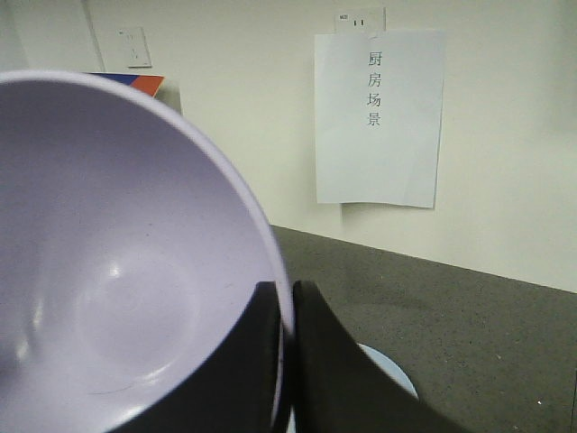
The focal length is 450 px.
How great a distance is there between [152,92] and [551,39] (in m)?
0.73

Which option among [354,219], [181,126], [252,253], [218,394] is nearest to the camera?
[218,394]

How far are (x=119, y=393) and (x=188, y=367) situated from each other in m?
0.03

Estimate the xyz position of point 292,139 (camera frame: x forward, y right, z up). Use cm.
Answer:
(89.9, 0.1, 12.2)

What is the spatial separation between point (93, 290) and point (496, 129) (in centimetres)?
66.2

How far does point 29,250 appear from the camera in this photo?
16.1 cm

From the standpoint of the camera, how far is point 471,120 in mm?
701

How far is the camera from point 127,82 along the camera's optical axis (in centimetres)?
100.6

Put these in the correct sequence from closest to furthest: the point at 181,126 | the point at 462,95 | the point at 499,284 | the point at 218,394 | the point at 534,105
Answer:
1. the point at 218,394
2. the point at 181,126
3. the point at 534,105
4. the point at 462,95
5. the point at 499,284

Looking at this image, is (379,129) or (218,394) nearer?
(218,394)

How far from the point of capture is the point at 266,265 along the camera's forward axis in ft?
0.46

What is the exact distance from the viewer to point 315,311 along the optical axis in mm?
98

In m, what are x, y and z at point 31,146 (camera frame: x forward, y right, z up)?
(0.140, -0.082, 0.017)

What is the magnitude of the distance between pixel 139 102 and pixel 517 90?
0.66 metres

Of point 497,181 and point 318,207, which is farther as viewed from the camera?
point 318,207

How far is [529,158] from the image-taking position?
2.231 ft

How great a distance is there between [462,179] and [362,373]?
728 millimetres

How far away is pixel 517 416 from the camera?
20.60 inches

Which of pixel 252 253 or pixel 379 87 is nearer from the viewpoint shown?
pixel 252 253

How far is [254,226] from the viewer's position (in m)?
0.14

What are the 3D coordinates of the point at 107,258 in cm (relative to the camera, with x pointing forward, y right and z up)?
(16.8, -6.9, -2.2)

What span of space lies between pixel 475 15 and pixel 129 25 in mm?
734

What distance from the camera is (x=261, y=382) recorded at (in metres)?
0.07
